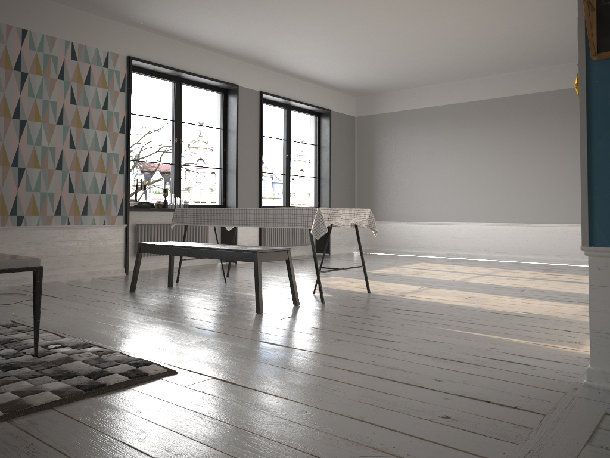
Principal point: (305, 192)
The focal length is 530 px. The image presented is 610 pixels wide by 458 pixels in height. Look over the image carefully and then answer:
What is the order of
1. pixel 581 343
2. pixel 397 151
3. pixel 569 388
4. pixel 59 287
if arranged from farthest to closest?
pixel 397 151 > pixel 59 287 > pixel 581 343 > pixel 569 388

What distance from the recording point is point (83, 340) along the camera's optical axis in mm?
3026

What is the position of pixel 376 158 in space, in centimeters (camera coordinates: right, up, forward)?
(134, 64, 995)

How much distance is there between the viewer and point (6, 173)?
527 cm

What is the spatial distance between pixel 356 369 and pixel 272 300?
81.1 inches

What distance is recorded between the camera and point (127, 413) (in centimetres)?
193

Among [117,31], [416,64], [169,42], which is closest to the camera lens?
[117,31]

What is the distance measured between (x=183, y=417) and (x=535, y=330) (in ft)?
7.87

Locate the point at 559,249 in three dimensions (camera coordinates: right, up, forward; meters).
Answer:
(3.81, -0.85, 7.89)

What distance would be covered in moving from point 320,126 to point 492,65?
3.13 meters

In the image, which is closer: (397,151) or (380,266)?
(380,266)

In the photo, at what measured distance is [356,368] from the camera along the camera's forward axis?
2.50 meters

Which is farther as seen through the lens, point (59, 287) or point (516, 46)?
point (516, 46)

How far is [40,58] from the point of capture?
556 centimetres

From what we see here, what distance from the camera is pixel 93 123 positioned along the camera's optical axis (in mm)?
6014

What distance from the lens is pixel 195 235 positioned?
740 cm

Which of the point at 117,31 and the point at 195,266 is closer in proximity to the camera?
the point at 117,31

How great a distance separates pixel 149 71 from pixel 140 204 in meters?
1.75

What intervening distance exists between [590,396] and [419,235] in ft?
23.8

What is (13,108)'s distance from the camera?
5.34m

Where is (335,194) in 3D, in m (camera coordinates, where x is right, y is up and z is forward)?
(0.56, -0.02, 9.69)

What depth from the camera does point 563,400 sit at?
2.07m

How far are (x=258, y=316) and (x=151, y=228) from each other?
3.48m
